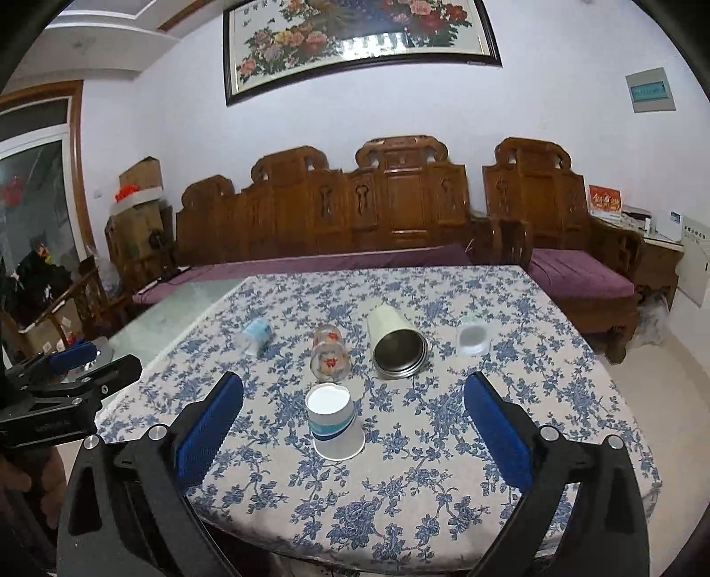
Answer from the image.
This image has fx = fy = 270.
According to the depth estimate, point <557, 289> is 82 cm from the camera.
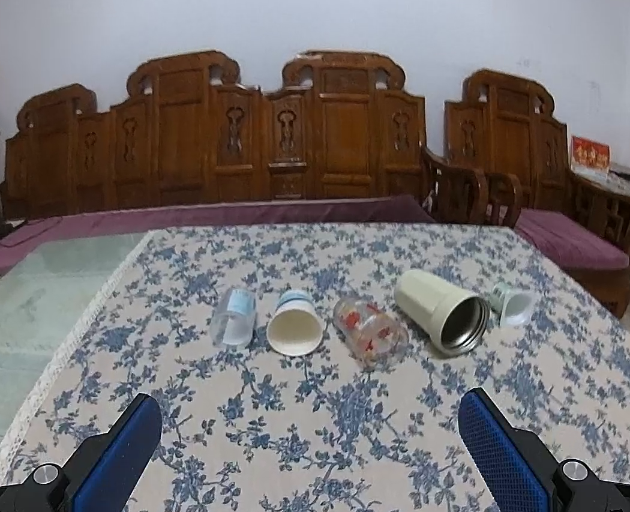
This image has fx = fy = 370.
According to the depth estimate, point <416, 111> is 149 cm from the camera.
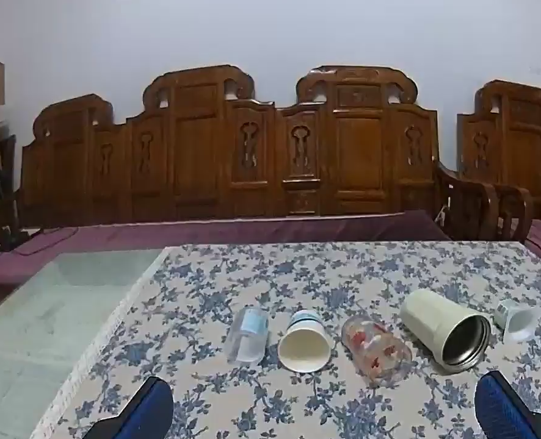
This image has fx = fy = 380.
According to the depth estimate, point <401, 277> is 75 cm from the camera.
